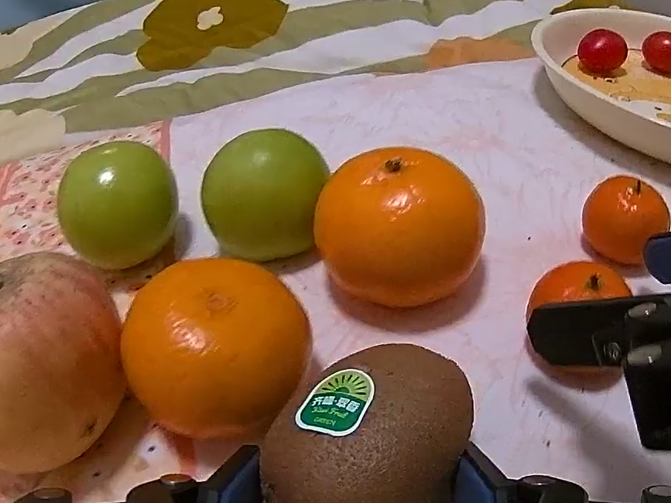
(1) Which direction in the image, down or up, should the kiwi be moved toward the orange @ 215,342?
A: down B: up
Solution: B
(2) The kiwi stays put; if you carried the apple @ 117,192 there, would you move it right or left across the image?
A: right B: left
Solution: A
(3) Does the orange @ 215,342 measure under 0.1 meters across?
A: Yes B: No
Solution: A
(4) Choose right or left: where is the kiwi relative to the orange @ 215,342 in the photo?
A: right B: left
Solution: A
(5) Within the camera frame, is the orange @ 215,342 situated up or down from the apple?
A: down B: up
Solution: A
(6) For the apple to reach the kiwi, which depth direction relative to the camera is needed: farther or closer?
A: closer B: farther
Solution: A
